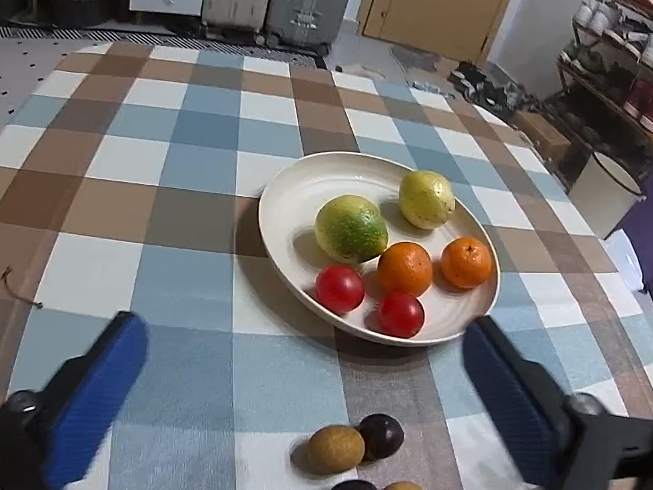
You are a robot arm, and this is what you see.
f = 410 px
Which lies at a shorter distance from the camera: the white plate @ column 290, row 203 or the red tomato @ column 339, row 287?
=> The red tomato, I think.
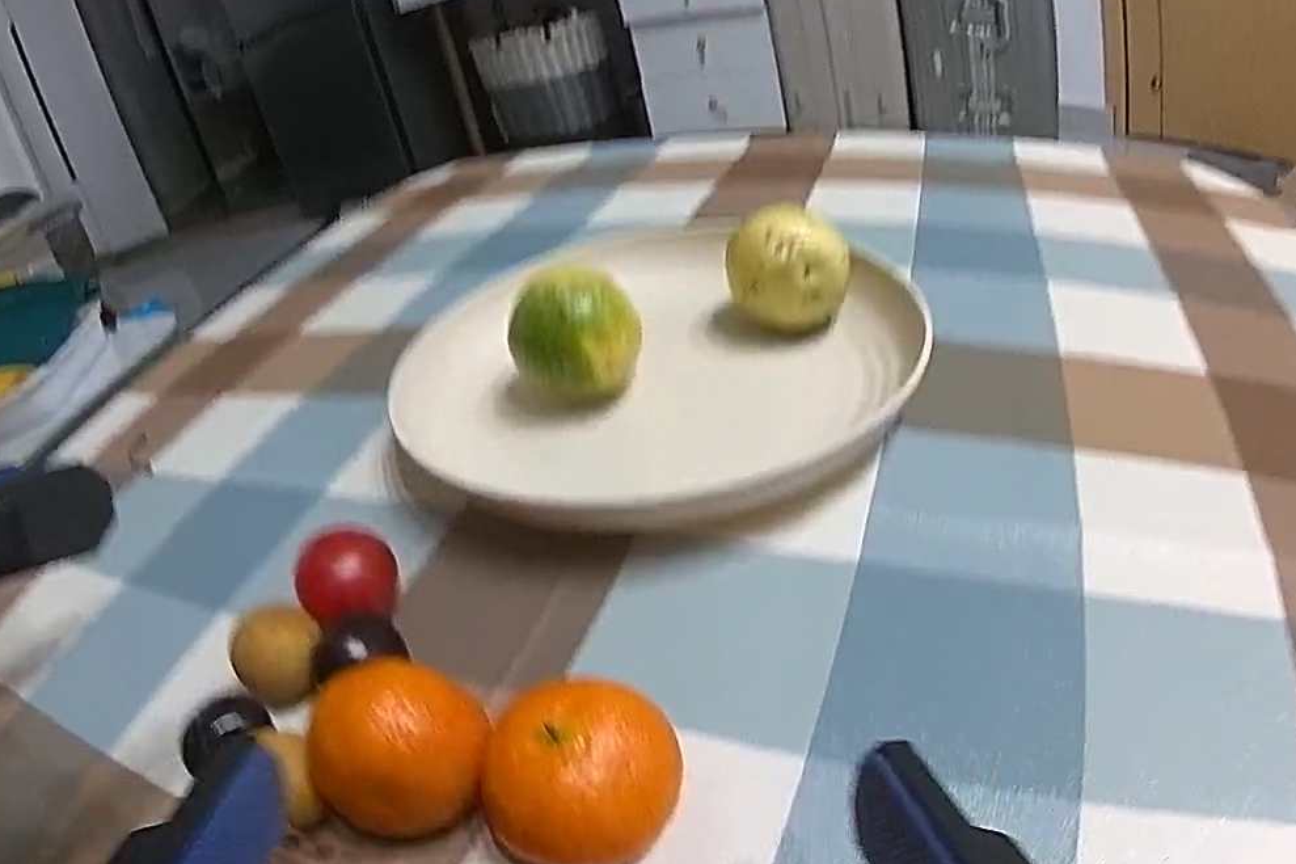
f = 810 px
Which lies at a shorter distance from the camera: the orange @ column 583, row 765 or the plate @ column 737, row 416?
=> The orange, I think.
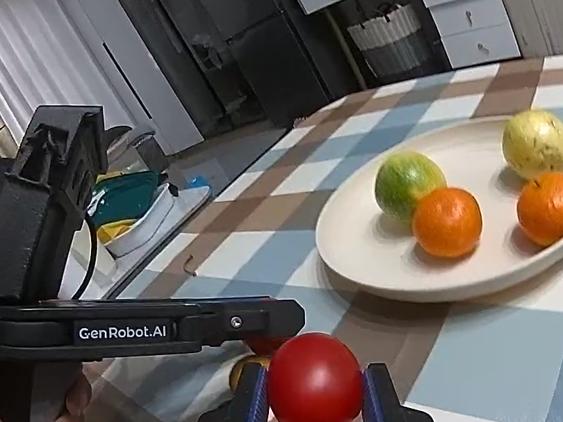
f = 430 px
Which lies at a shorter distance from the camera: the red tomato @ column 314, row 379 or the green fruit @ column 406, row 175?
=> The red tomato, I think.
